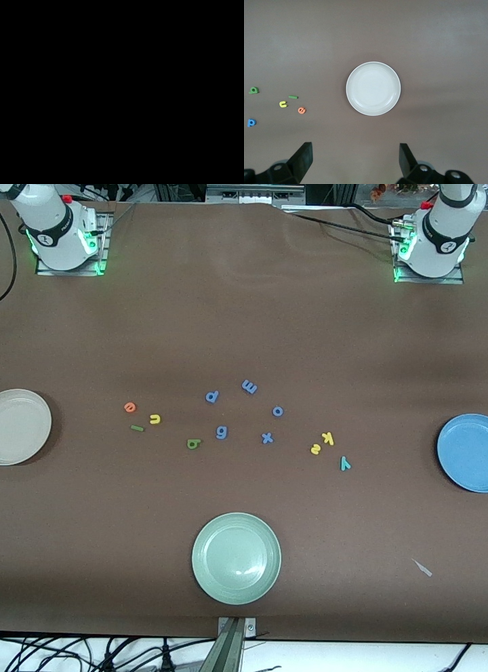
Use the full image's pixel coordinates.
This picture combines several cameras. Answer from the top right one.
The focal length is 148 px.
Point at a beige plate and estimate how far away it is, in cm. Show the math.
Location: (373, 88)
Opposite edges: (346, 88), (400, 88)
Size in pixels = 400 − 346 = 54 px
True size ≈ 19.9 cm
Distance from the camera = focal length × true size ÷ size in pixels = 148 × 19.9 ÷ 54 = 54.5 cm
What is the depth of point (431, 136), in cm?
60.0
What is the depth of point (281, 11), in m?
0.498
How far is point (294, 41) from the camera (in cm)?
51.8
